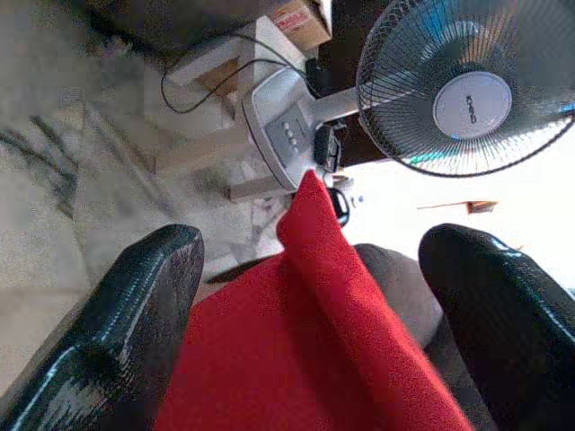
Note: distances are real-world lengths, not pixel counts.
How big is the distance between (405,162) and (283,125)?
262mm

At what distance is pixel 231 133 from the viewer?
2.612ft

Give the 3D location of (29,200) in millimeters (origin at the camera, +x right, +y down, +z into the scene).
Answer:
(-513, -28, 704)

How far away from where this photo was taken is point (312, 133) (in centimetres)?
84.3

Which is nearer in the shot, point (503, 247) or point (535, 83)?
point (503, 247)

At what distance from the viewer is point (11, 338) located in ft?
2.136

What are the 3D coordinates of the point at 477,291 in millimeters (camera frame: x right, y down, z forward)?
(40, 16, 77)

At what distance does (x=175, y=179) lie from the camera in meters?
0.996

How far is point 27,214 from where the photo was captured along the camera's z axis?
70.0 cm

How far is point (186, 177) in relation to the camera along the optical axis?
102.6cm

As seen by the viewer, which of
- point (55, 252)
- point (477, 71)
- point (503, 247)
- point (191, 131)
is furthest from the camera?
point (191, 131)

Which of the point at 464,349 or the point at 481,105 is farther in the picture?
the point at 481,105

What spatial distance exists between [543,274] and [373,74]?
1.972ft

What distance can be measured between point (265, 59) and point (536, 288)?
2.813 feet

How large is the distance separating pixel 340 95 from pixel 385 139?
0.187 m

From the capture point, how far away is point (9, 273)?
26.09 inches

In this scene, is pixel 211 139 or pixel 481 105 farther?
pixel 211 139

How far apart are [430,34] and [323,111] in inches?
12.35

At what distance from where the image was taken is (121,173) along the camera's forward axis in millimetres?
871

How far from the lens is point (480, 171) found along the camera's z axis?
25.66 inches

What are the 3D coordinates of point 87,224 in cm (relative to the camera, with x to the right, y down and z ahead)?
(-44.7, 2.0, 79.1)

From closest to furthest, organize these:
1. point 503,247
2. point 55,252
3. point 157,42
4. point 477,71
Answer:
point 503,247 < point 477,71 < point 55,252 < point 157,42

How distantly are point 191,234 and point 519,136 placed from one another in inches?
26.44
